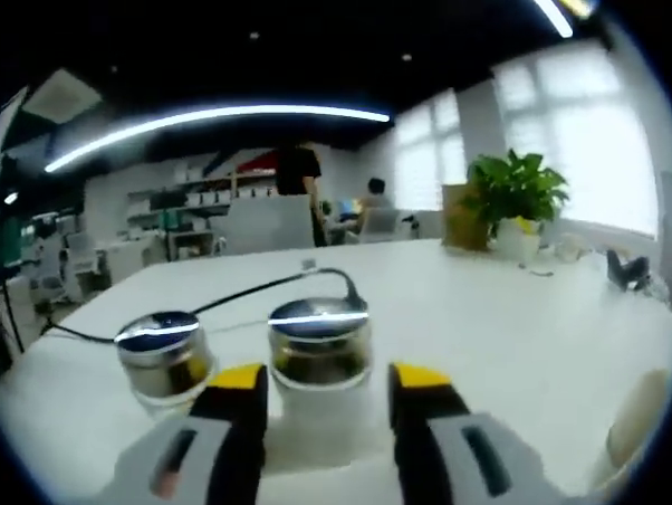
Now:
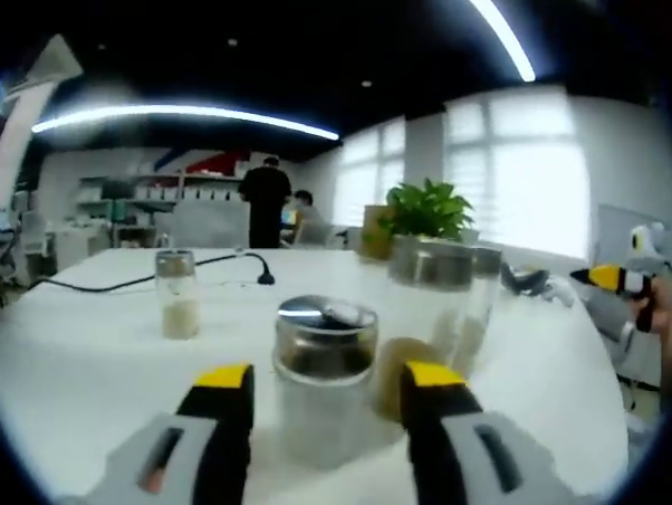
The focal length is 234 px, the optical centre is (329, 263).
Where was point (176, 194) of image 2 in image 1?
[231, 196]
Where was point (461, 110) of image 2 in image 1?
[509, 74]
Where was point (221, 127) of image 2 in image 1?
[264, 124]
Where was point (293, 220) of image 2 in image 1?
[357, 209]
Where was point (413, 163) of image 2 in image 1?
[471, 137]
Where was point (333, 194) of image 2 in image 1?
[394, 178]
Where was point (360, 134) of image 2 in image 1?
[410, 112]
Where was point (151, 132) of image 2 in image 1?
[193, 140]
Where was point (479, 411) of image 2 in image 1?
on the gripper
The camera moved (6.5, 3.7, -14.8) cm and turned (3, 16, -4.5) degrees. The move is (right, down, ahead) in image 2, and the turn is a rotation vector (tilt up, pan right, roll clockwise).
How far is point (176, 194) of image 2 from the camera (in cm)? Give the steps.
In image 1: (231, 196)
Lens distortion: too large to triangulate
Depth ≈ 389.1 cm
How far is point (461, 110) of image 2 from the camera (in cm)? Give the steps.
In image 1: (509, 74)
Lens distortion: too large to triangulate
Depth ≈ 201.8 cm
